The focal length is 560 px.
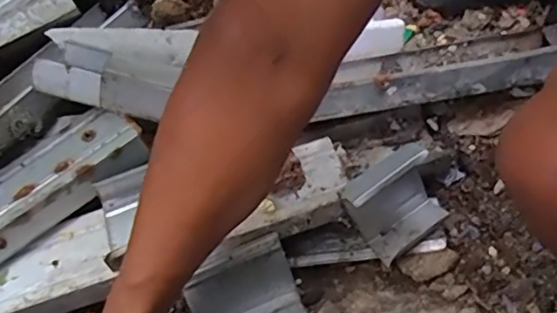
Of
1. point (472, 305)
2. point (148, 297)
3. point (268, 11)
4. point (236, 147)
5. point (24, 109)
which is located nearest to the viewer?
point (268, 11)

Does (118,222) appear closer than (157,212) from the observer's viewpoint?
No

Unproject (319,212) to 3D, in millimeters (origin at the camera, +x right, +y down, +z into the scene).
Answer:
(38, 52, 521)

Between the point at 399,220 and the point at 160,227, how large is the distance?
0.880ft

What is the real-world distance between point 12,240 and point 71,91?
0.473 ft

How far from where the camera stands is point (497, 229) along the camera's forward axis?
53.8 centimetres

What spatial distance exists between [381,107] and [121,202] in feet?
0.886

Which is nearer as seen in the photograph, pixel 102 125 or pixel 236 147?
pixel 236 147

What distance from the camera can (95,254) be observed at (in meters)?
0.510

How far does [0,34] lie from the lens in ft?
2.071

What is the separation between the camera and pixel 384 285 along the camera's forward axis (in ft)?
1.789

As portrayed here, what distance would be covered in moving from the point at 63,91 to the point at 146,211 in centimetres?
21.2

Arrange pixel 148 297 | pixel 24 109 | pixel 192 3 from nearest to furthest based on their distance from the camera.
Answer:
1. pixel 148 297
2. pixel 24 109
3. pixel 192 3

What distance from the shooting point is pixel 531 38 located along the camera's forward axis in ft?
2.021

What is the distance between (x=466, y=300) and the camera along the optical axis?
0.517m

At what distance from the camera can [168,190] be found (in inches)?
13.76

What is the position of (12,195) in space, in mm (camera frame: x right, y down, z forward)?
(-241, 36, 504)

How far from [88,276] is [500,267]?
37.9 centimetres

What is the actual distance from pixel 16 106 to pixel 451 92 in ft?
1.434

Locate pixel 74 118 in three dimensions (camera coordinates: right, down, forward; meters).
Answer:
(-0.219, -0.041, 0.596)

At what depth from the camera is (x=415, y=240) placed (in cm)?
52.8

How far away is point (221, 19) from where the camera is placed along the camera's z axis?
0.317 meters
